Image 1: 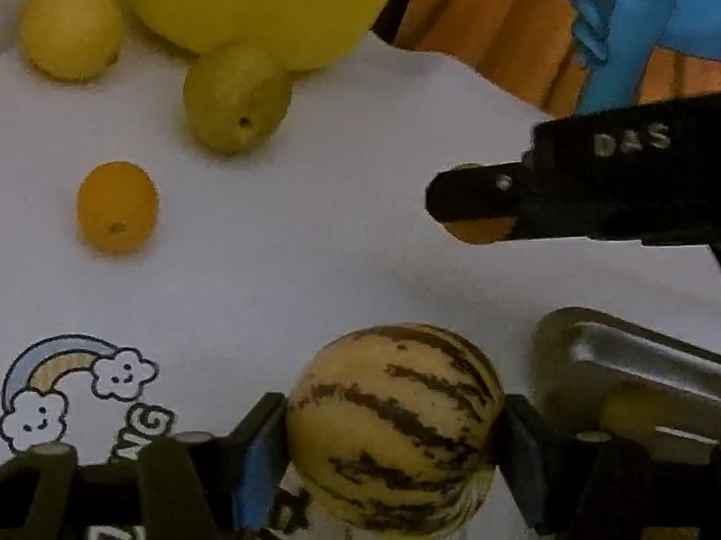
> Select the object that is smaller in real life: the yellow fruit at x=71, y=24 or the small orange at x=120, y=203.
the small orange
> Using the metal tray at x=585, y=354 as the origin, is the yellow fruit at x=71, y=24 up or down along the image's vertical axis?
up
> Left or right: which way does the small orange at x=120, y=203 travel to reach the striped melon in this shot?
right
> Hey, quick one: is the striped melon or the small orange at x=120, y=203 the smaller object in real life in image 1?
the small orange
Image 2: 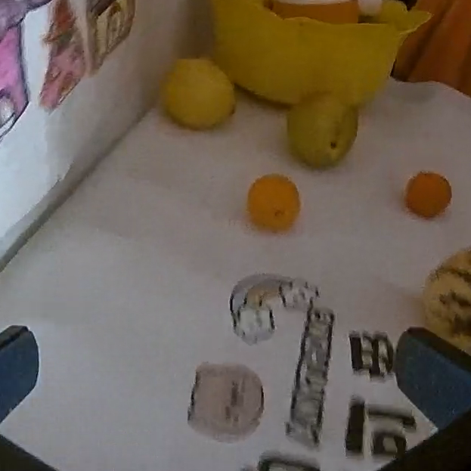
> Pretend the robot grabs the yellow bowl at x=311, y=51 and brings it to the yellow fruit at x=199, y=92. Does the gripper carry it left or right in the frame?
left
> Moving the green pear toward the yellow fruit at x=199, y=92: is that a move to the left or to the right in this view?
left
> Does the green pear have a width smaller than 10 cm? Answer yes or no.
yes
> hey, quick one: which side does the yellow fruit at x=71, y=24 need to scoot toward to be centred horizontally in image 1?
right
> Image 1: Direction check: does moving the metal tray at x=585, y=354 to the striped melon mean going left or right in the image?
left
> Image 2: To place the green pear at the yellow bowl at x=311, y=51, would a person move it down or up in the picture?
up
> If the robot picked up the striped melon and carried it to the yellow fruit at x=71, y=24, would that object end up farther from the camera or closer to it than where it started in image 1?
farther
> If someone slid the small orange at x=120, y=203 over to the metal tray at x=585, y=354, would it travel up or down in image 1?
down
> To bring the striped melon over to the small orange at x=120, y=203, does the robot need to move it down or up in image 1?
up
